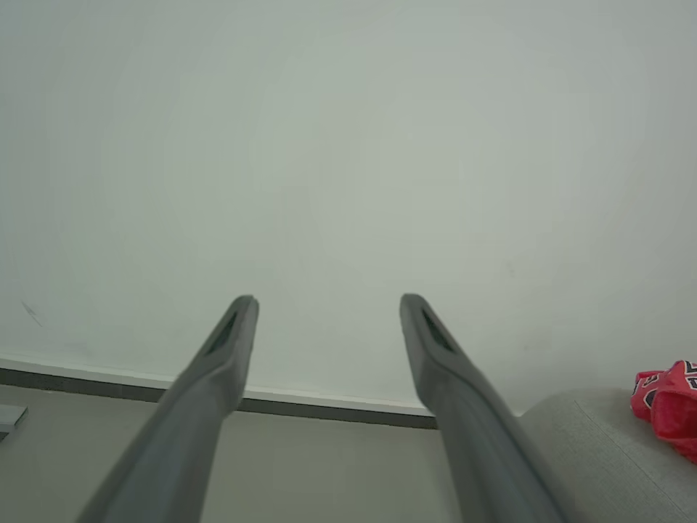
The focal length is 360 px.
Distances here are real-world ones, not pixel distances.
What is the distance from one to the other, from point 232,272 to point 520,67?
583mm

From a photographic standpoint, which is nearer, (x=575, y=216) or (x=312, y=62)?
(x=312, y=62)

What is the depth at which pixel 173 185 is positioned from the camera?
551mm

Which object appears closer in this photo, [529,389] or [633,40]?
[633,40]

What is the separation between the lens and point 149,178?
1.771ft

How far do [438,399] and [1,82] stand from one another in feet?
2.274

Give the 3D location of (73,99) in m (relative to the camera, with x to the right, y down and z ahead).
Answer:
(-0.396, -0.237, 0.480)

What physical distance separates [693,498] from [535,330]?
0.422 metres

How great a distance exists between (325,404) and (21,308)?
24.26 inches

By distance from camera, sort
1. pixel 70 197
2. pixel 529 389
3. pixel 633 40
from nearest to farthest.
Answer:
pixel 70 197 → pixel 633 40 → pixel 529 389

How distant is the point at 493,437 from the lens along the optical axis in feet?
0.211

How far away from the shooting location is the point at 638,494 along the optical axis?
1.422 ft

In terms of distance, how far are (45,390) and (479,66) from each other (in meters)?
0.979

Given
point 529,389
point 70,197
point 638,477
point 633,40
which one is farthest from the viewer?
point 529,389

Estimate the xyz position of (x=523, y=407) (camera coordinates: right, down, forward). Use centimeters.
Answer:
(44.3, 37.0, 90.6)

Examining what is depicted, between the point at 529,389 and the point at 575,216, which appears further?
the point at 529,389

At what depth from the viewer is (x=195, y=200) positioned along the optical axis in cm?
56.7

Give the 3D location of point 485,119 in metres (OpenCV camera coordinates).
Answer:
(0.226, -0.235, 0.609)

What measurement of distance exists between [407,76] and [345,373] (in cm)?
57.1

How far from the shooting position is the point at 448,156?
0.621 m

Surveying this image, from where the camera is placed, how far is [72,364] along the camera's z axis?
2.063 ft

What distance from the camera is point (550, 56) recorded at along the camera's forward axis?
0.589 metres

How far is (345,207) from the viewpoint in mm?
621
